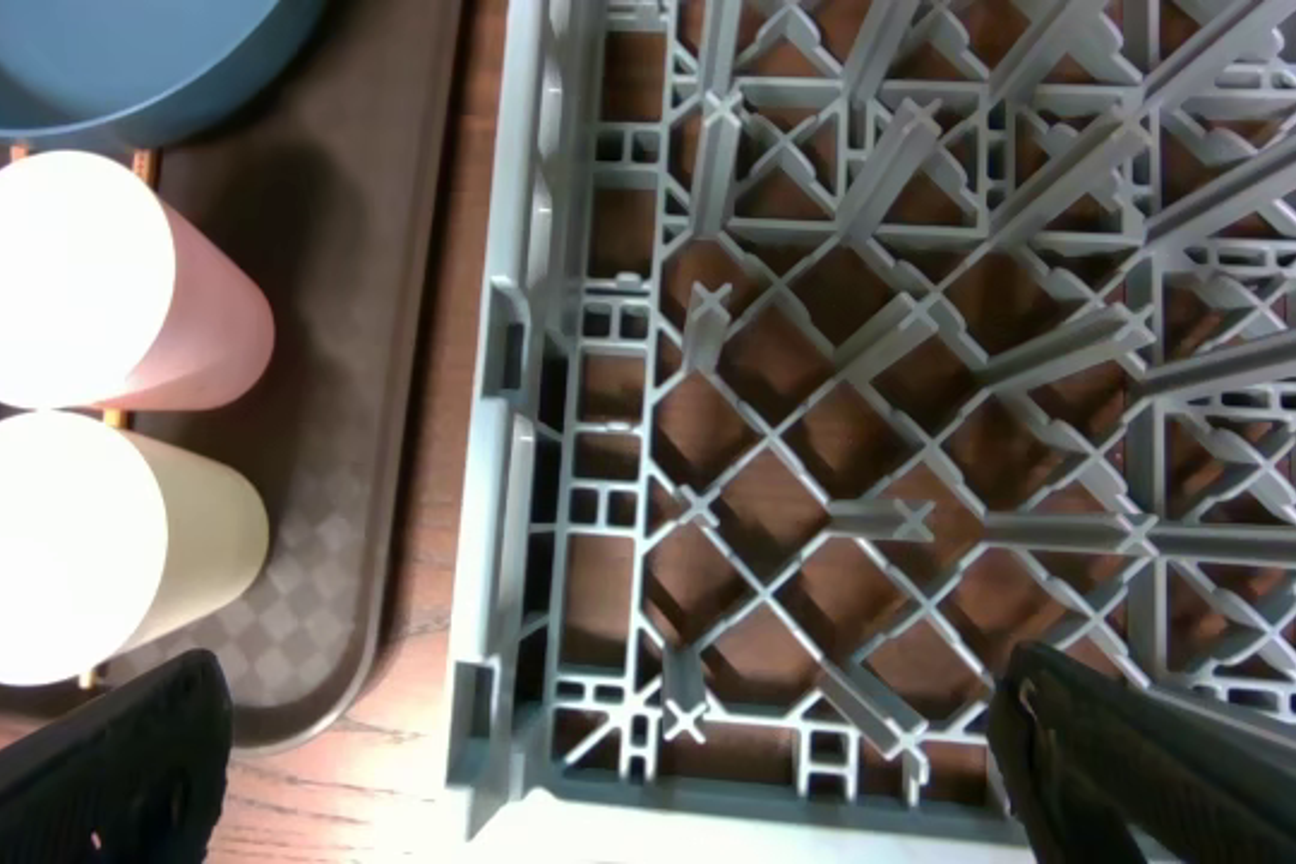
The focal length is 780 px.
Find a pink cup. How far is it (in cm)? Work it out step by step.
Location: (102, 313)
Edge pixels: (99, 403), (105, 158)
Apparent size = √((105 − 99)² + (403 − 158)²) = 245 px
True size ≈ 7.2 cm
Distance = focal length × true size / apparent size = 780 × 7.2 / 245 = 22.9 cm
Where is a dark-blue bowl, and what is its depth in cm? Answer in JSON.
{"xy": [58, 73], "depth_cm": 32.4}
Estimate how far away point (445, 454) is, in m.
0.297
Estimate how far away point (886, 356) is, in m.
0.237
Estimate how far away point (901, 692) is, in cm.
27.2
